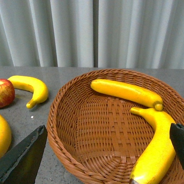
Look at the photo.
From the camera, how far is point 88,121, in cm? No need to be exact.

~33 cm

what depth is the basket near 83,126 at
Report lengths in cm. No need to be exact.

~32 cm

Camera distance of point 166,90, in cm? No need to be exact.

~34 cm

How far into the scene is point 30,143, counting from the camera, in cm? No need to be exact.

~8 cm

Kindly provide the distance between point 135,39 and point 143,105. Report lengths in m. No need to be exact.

~0.34 m

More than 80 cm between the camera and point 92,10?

Nope

